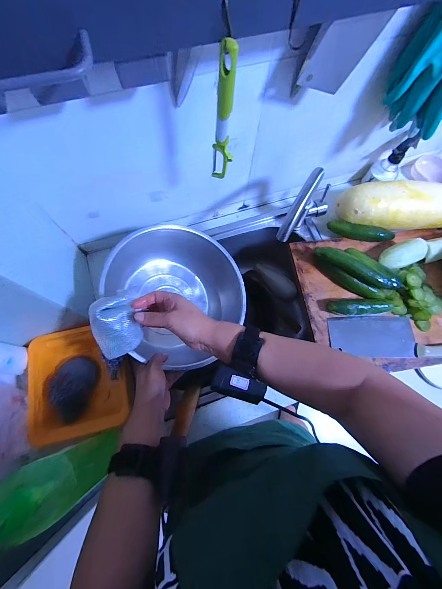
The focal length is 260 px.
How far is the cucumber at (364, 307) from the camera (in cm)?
56.8
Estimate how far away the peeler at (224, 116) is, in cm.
35.6
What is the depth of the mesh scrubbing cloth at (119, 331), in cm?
41.3
